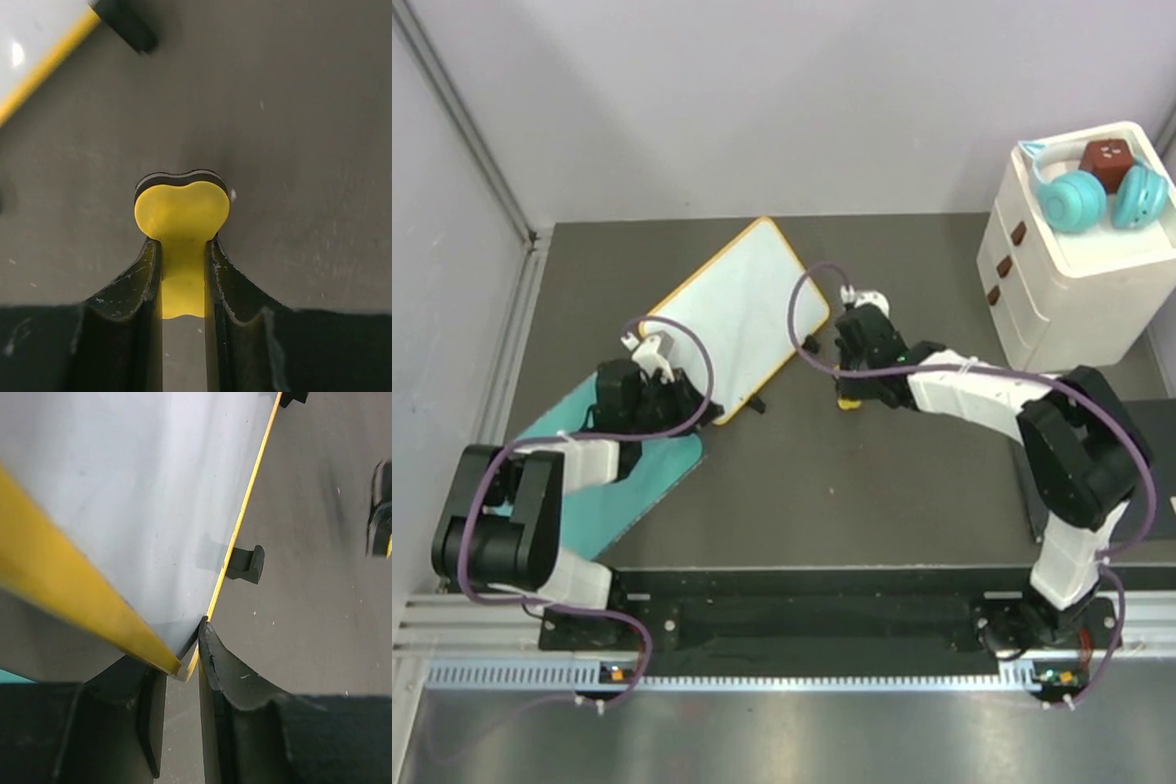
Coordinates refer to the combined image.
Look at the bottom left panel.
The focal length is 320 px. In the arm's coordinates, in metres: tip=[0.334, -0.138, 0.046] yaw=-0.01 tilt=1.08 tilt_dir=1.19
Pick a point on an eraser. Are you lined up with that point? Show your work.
Eraser: pixel (390, 480)
Where the gripper would land if lowered straight down: (148, 627)
Offset right in the picture ≈ 0.165 m
Offset up in the picture ≈ 0.103 m
Picture right, in the arm's axes = (cos(yaw), sin(yaw)) = (cos(-0.01), sin(-0.01)) = (1.000, -0.010)
Picture up, in the arm's axes = (-sin(yaw), cos(yaw)) = (0.010, 1.000)
Move = offset right * picture right + offset up * picture up = 0.165 * (1.000, -0.010) + 0.103 * (0.010, 1.000) = (0.166, 0.101) m
Target = tip + move = (0.334, -0.138) + (0.166, 0.101) = (0.500, -0.037) m
Distance to move = sqrt(0.166^2 + 0.101^2) = 0.194 m
Lined up (within 0.02 m)? 0.194 >= 0.02, so no
